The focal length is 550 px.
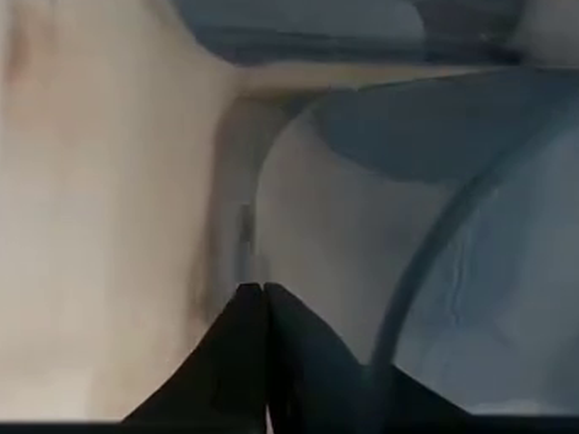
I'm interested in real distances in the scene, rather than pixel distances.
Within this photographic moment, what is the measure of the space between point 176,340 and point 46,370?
58mm

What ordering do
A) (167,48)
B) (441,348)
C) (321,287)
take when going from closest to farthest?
(167,48) → (321,287) → (441,348)

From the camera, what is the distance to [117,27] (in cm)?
19.8

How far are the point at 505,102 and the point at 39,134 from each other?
0.216 metres

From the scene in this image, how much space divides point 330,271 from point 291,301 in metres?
0.168

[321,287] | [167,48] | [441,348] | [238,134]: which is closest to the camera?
[167,48]

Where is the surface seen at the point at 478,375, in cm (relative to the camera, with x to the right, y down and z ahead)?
(9.9, 8.4, 30.6)

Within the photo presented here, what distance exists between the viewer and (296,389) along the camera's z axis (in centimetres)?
8.0

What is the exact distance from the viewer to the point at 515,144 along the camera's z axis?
0.936ft

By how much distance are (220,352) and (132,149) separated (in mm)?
156

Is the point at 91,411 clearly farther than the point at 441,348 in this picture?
No

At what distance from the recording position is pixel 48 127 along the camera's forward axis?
197 mm

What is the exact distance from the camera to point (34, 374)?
22.3cm

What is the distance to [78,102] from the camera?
0.200 metres

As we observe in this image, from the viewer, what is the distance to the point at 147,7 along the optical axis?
20.0 cm

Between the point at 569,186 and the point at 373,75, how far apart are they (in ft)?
0.421

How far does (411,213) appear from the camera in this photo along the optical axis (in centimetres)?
27.2

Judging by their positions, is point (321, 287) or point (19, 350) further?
point (321, 287)

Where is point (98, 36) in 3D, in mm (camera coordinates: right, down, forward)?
(-72, -68, 196)

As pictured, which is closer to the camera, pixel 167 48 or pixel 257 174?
pixel 167 48

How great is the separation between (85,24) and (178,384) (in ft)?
0.554

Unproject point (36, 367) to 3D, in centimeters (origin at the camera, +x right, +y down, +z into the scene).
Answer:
(-10.9, 6.5, 22.2)

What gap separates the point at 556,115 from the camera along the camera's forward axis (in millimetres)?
291
